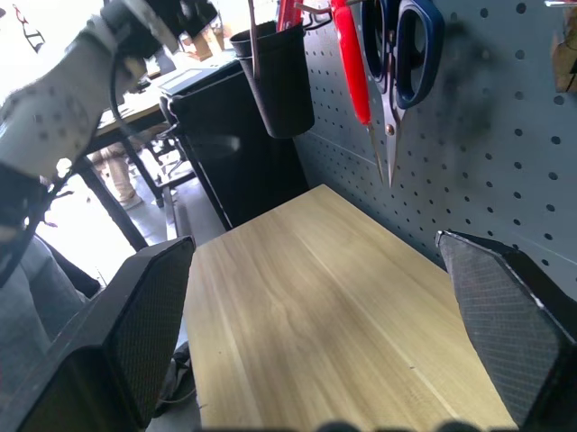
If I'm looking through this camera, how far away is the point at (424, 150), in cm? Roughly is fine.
around 36cm

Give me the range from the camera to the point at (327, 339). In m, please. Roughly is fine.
around 0.36m

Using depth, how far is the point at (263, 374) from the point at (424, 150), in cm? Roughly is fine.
around 28cm

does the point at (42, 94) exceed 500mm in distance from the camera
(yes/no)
no

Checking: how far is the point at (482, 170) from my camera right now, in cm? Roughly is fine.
around 30cm

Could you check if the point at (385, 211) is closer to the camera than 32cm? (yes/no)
no

